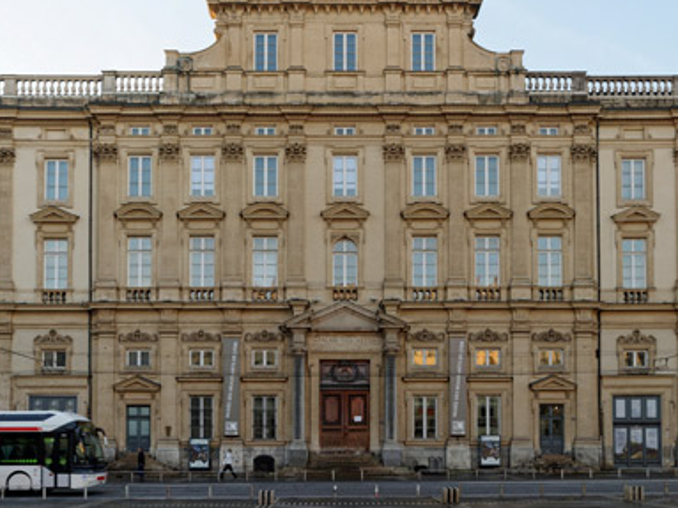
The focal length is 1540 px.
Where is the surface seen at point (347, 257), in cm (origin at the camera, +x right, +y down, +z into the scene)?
(39, 15, 6713)

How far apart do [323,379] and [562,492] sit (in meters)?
18.6

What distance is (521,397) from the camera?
66182 mm

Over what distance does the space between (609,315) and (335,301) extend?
1199 centimetres

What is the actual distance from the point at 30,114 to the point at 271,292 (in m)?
13.1

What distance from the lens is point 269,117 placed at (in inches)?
2657

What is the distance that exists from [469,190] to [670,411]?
1294 centimetres

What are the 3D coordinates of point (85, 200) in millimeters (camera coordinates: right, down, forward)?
(-11095, -2329, 67662)

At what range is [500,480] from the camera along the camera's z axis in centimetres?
5879

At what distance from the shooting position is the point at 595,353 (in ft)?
219

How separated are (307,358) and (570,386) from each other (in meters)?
11.4

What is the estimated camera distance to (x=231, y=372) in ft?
217

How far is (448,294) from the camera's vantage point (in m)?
66.3

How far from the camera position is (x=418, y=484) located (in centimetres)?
5709

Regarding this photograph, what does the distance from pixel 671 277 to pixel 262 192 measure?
18.3 m

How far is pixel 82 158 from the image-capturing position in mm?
67905

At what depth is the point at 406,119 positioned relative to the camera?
67.3 meters

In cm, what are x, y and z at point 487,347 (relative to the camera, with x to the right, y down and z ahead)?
(642, 405, 6662)
